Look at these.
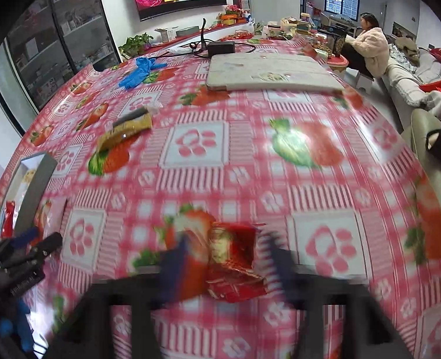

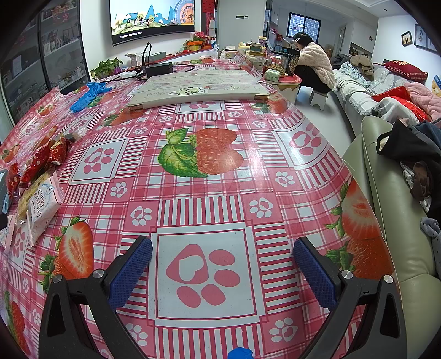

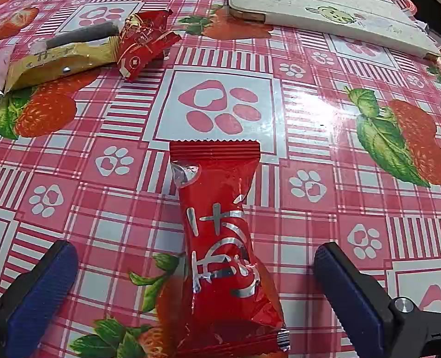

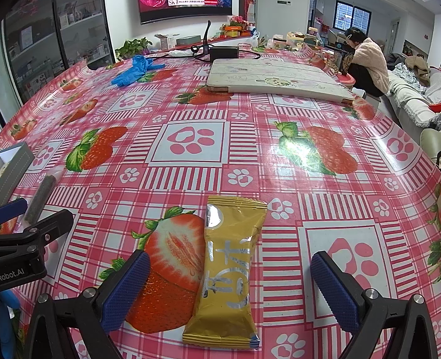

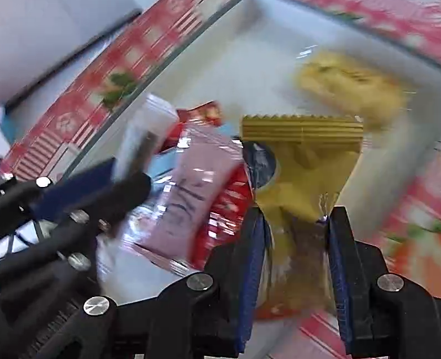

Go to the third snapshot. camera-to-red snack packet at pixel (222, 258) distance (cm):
9.3
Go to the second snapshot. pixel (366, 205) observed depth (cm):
9.4
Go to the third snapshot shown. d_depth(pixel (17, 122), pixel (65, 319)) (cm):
5.2
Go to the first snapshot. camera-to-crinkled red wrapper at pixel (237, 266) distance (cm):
11.1
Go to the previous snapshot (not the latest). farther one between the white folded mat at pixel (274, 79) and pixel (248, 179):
white folded mat at pixel (274, 79)
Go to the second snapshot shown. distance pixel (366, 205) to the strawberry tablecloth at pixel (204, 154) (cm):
15.4
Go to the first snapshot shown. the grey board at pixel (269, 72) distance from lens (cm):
27.6
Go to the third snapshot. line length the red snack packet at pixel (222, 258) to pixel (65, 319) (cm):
7.0
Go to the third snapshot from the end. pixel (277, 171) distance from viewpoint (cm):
14.0
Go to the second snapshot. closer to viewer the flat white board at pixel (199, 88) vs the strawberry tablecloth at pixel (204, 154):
strawberry tablecloth
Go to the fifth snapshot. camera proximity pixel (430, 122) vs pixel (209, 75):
pixel (430, 122)
